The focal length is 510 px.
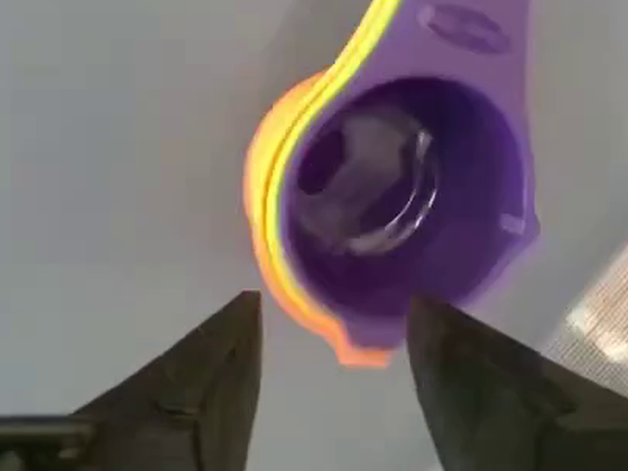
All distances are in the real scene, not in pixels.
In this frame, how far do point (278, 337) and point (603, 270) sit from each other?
142 millimetres

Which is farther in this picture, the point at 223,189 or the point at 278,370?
the point at 278,370

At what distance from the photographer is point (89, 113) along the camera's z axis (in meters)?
0.150

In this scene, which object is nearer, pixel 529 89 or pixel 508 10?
pixel 508 10

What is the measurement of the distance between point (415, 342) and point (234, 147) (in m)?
0.093

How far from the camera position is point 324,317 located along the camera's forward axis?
123mm

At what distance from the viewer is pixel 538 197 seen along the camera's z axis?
0.200m

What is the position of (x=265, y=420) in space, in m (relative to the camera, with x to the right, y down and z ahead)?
(-0.020, 0.074, 0.203)

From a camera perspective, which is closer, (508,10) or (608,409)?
(608,409)

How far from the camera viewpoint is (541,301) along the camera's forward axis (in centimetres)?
21.7

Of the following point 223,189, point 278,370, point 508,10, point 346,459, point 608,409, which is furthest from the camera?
point 346,459

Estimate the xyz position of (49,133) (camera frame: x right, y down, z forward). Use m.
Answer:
(-0.081, -0.031, 0.149)

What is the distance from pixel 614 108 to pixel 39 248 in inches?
8.40

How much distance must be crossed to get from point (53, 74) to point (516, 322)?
0.646 feet

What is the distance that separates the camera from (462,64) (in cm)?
11.7

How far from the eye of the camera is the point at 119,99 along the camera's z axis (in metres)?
0.151

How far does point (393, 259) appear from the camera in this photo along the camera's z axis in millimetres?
159

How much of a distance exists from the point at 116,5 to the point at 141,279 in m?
0.087

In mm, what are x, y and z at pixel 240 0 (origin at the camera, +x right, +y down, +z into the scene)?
(-22, -71, 150)

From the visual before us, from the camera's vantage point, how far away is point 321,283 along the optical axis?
0.441ft

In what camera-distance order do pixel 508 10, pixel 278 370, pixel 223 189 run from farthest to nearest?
pixel 278 370 → pixel 223 189 → pixel 508 10

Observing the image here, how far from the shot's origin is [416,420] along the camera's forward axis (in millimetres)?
222
